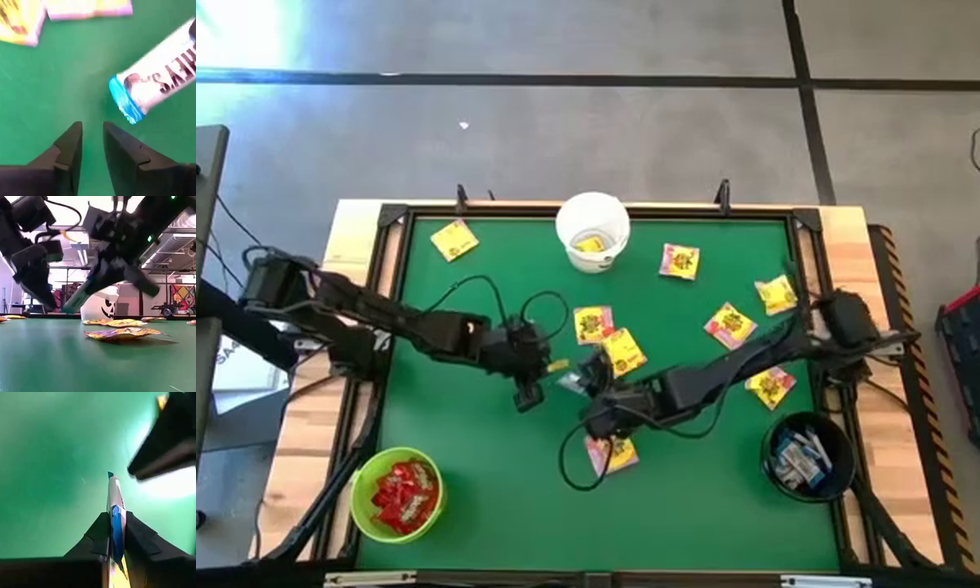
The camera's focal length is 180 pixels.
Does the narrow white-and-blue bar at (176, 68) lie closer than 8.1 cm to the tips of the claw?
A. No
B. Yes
B
